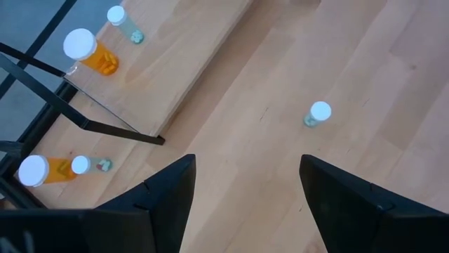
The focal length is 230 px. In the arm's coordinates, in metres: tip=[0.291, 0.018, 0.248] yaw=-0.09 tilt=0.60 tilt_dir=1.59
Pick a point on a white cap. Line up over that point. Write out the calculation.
White cap: pixel (35, 167)
Spot straight below the gripper: (246, 180)
Error right in the image ≈ -0.311 m
Error up in the image ≈ 0.017 m
Image right, in the arm's axes = (cos(yaw), sin(yaw)) = (cos(-0.09), sin(-0.09)) = (0.996, -0.090)
Image up, in the arm's axes = (-sin(yaw), cos(yaw)) = (0.090, 0.996)
Move = error right · image right + error up · image up = -0.311 · (0.996, -0.090) + 0.017 · (0.090, 0.996) = (-0.308, 0.045) m
Goal = tip + move = (0.291, 0.018) + (-0.308, 0.045) = (-0.017, 0.063) m
Length of the move = √((-0.308)² + 0.045²) = 0.311 m
Lined up before the move (within 0.02 m)? 0.311 ≥ 0.02, so no
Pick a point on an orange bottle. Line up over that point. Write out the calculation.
Orange bottle: pixel (85, 49)
Spot straight below the gripper: (246, 180)
Error right in the image ≈ -0.217 m
Error up in the image ≈ 0.172 m
Image right, in the arm's axes = (cos(yaw), sin(yaw)) = (cos(-0.09), sin(-0.09)) = (0.996, -0.090)
Image up, in the arm's axes = (-sin(yaw), cos(yaw)) = (0.090, 0.996)
Move = error right · image right + error up · image up = -0.217 · (0.996, -0.090) + 0.172 · (0.090, 0.996) = (-0.201, 0.191) m
Goal = tip + move = (0.291, 0.018) + (-0.201, 0.191) = (0.090, 0.209) m
Length of the move = √((-0.201)² + 0.191²) = 0.277 m
Lined up before the move (within 0.02 m)? 0.277 ≥ 0.02, so no
